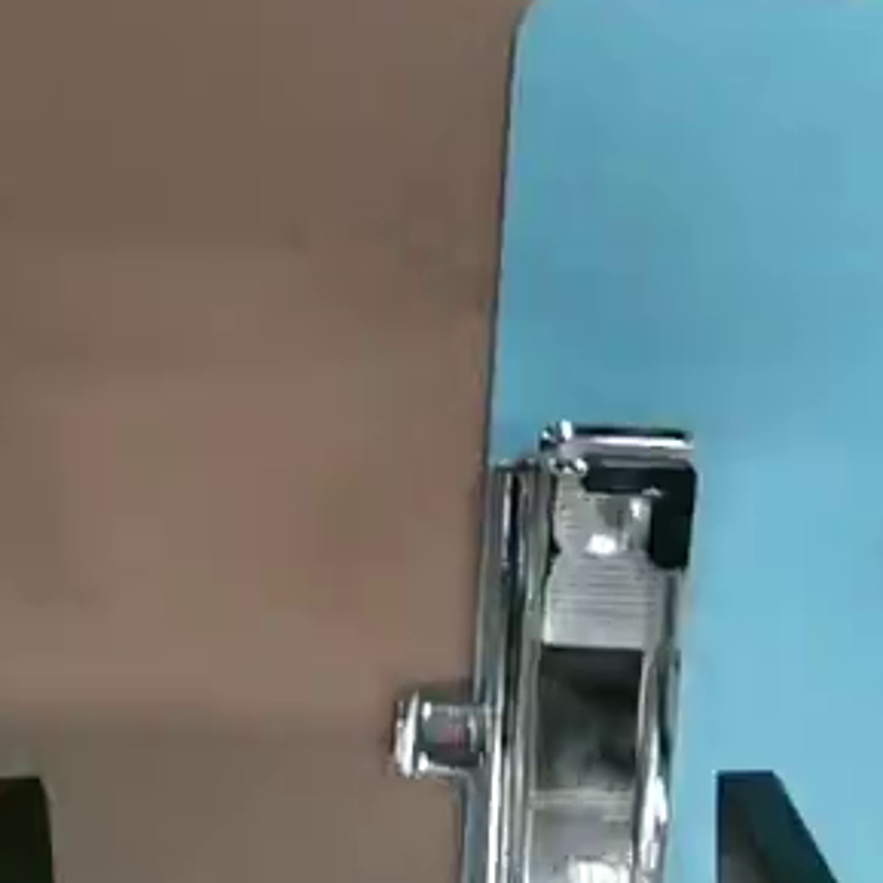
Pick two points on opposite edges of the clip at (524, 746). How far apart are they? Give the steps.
Actual span ≈ 4.0 cm
Endpoints: (396, 736), (670, 759)
Apparent span = sqrt((670 - 396)^2 + (759 - 736)^2) = 275 px
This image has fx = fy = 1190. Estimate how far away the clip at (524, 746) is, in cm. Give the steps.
Depth = focal length * actual span / apparent span = 1190 * 4.0 / 275 = 17.3 cm
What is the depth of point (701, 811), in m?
0.176
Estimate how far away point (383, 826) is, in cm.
17.6
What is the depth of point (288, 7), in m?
0.160
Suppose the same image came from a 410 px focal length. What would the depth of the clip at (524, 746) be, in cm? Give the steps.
Depth = focal length * actual span / apparent span = 410 * 4.0 / 275 = 6.0 cm
